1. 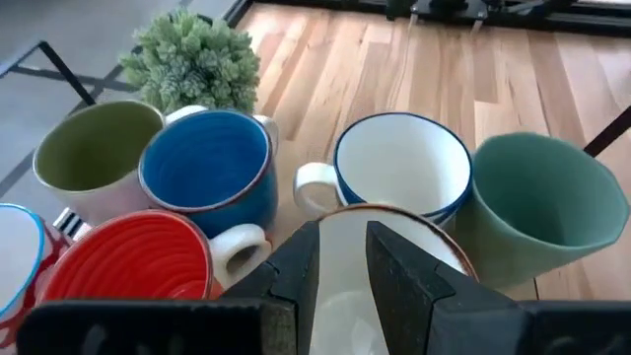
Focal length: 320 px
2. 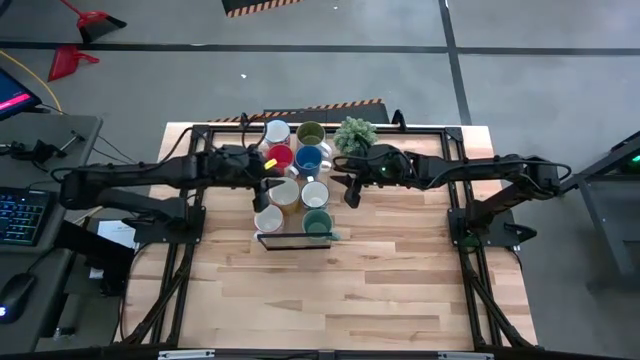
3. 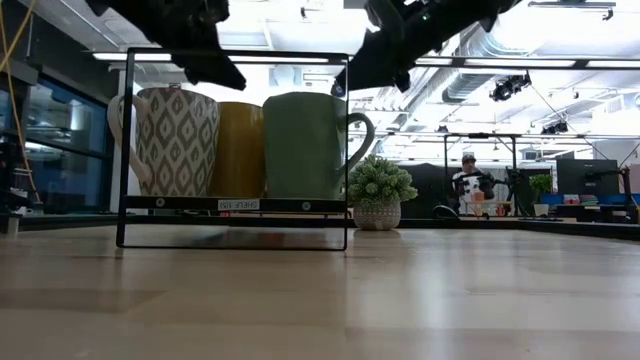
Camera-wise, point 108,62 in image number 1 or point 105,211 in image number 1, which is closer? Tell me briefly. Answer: Point 105,211 in image number 1, it seems.
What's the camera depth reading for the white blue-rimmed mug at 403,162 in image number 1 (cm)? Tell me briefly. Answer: Roughly 20.7 centimetres from the viewpoint.
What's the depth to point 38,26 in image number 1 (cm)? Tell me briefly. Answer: Roughly 227.6 centimetres from the viewpoint.
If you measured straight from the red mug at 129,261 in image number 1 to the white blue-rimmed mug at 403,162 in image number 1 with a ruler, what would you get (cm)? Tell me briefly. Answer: approx 18.3 centimetres
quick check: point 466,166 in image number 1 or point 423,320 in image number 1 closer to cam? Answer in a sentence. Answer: Pretty sure it's point 423,320 in image number 1.
